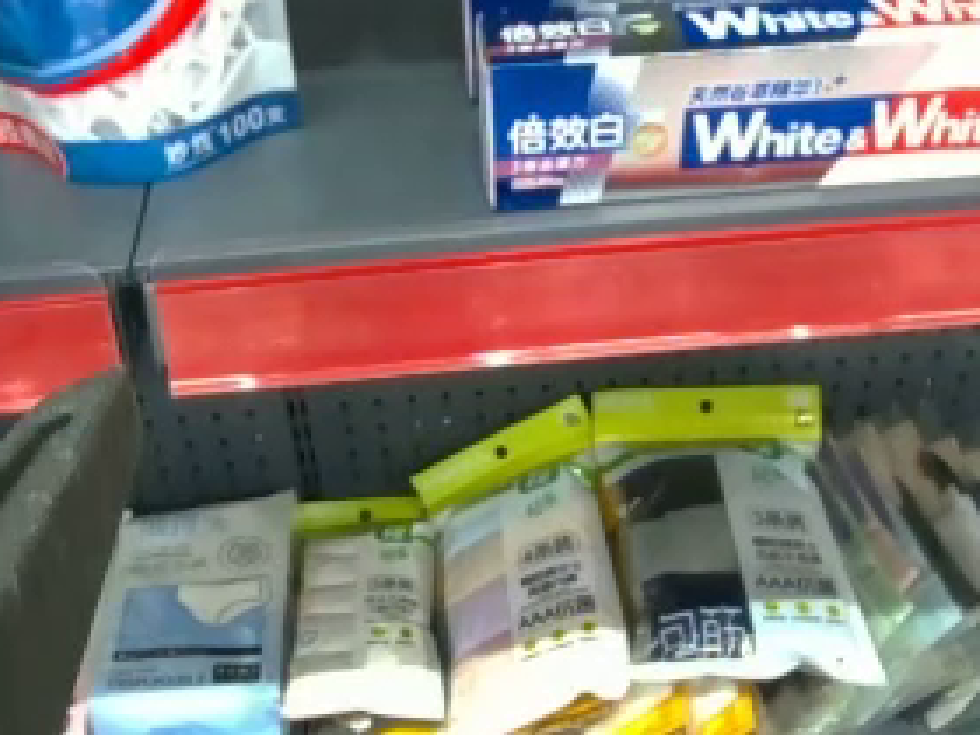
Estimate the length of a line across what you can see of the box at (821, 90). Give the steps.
True size ≈ 6.0 cm
Opposite edges: (815, 0), (829, 182)
Size in the image = sqrt((829 - 815)^2 + (182 - 0)^2) = 183 px
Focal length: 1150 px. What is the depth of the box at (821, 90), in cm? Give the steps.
Distance = focal length * true size / size in the image = 1150 * 6.0 / 183 = 37.7 cm
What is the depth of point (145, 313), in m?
0.405
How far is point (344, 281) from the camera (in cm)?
38.7
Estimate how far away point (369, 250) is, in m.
0.390
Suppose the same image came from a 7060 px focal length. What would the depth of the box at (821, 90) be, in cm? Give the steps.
Distance = focal length * true size / size in the image = 7060 * 6.0 / 183 = 231.5 cm
